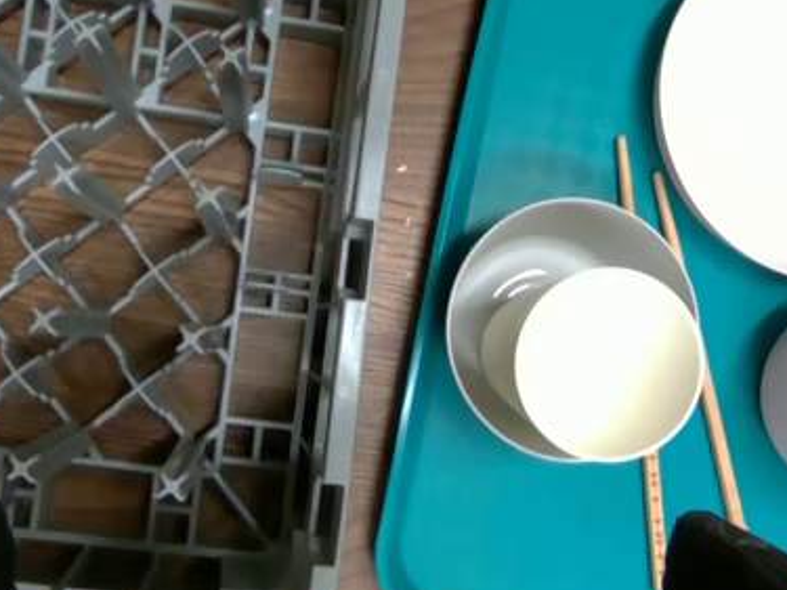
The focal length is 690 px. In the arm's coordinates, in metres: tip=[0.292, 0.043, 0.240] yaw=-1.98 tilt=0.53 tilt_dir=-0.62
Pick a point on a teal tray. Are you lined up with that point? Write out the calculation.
Teal tray: pixel (511, 538)
Where the gripper would land: (279, 395)
Error right in the image ≈ 0.120 m
Error up in the image ≈ -0.075 m
Image right, in the arm's axes = (cos(yaw), sin(yaw)) = (cos(-1.98), sin(-1.98)) = (-0.398, -0.917)
Image up, in the arm's axes = (-sin(yaw), cos(yaw)) = (0.917, -0.398)
Move = error right × image right + error up × image up = 0.120 × (-0.398, -0.917) + (-0.075) × (0.917, -0.398) = (-0.117, -0.080) m
New position = tip + move = (0.292, 0.043) + (-0.117, -0.080) = (0.175, -0.037) m
Length of the move = √((-0.117)² + (-0.080)²) = 0.142 m
Lined up (within 0.02 m)? 0.142 ≥ 0.02, so no
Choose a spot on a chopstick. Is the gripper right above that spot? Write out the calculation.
Chopstick: pixel (660, 181)
Where the gripper would land: (279, 395)
Error right in the image ≈ 0.200 m
Error up in the image ≈ 0.112 m
Image right, in the arm's axes = (cos(yaw), sin(yaw)) = (cos(-1.98), sin(-1.98)) = (-0.398, -0.917)
Image up, in the arm's axes = (-sin(yaw), cos(yaw)) = (0.917, -0.398)
Move = error right × image right + error up × image up = 0.200 × (-0.398, -0.917) + 0.112 × (0.917, -0.398) = (0.023, -0.228) m
New position = tip + move = (0.292, 0.043) + (0.023, -0.228) = (0.315, -0.185) m
Length of the move = √(0.023² + (-0.228)²) = 0.229 m
Lined up (within 0.02 m)? 0.229 ≥ 0.02, so no
